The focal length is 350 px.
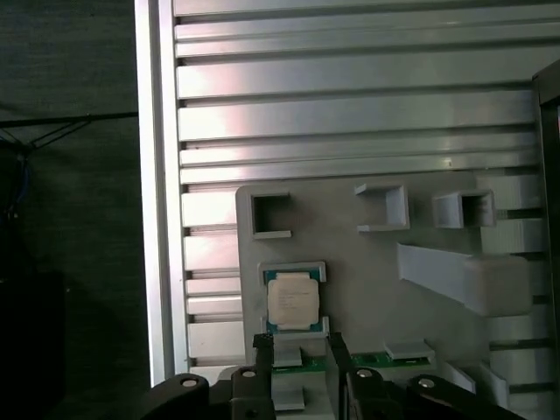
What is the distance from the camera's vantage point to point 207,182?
0.32 meters

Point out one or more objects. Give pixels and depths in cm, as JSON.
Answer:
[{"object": "cpu", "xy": [290, 300], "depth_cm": 29.6}, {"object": "fixture", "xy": [359, 289], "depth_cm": 31.1}, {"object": "thin green memory stick", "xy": [385, 359], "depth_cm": 29.5}]

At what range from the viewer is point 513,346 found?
1.027 ft

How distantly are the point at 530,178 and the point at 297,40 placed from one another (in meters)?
0.25

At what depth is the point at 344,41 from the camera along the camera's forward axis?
323 mm

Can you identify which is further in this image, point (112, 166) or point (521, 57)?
point (112, 166)

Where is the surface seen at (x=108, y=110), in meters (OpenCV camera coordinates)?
(-0.588, -0.356, 1.191)

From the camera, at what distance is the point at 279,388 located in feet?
1.01

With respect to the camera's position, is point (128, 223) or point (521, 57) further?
point (128, 223)

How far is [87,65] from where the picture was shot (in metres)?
1.19

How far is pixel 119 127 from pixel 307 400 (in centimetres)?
113.8

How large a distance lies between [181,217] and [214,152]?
67mm

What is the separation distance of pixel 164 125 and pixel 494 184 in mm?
310

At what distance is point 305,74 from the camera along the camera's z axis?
0.32 meters

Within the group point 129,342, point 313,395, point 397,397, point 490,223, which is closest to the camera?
point 397,397

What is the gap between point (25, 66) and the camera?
120.0cm

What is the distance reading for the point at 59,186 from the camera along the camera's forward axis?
1.18m

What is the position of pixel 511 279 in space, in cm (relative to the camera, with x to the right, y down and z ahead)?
(11.6, 3.3, 17.1)
